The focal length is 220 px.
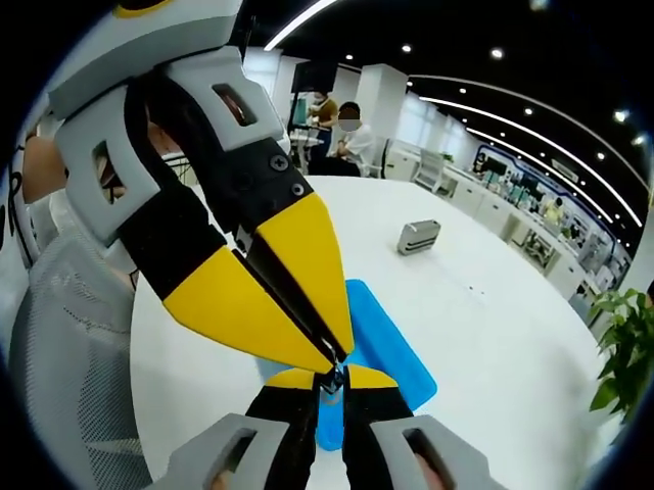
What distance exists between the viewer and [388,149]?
81.52 inches

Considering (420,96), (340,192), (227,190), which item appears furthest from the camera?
(420,96)

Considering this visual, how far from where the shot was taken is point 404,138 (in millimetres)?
4196

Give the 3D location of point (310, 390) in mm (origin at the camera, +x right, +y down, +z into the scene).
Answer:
(-8, 53, 75)

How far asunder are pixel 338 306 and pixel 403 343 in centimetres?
17.5

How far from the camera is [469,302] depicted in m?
0.351

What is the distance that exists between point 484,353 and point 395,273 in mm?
221

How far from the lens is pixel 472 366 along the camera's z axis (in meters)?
0.234

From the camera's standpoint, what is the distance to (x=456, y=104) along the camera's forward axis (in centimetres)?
333.3

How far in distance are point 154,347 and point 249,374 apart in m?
0.127

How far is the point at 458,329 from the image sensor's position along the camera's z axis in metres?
0.292

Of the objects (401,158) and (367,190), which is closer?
(367,190)

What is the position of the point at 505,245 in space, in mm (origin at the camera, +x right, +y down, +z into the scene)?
(721, -56, 671)

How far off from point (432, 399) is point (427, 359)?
0.193 feet

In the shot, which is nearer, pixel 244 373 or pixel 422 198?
pixel 244 373

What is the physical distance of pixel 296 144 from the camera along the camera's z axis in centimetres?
195.8

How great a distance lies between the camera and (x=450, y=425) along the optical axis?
6.48 inches

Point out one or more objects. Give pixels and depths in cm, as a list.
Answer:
- blue container (383,352): 22.7 cm
- small metal block (419,236): 42.1 cm
